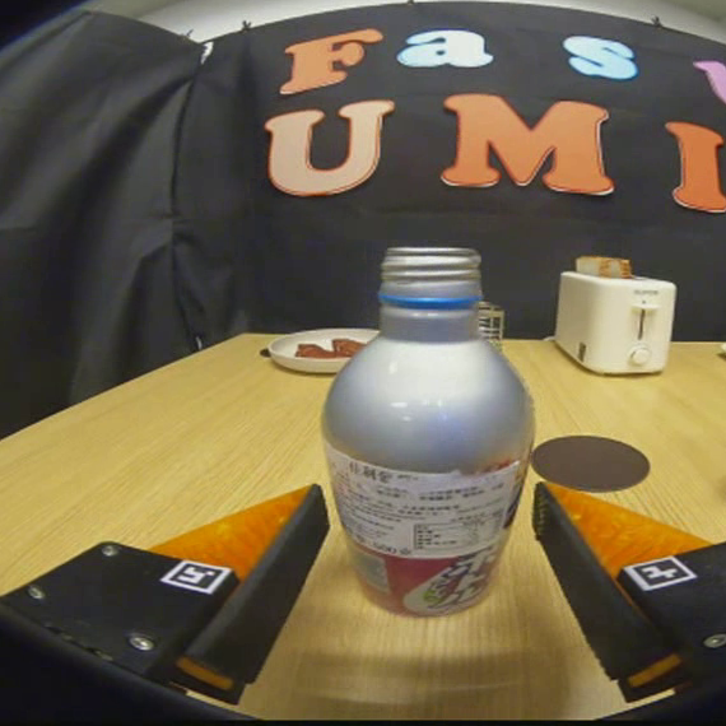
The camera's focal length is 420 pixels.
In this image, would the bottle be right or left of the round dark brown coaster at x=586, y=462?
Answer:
left
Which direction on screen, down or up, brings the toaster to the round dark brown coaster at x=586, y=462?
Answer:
down
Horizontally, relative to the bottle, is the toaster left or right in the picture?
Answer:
right
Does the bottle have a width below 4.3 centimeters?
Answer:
no
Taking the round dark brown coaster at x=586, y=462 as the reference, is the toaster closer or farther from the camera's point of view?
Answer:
farther
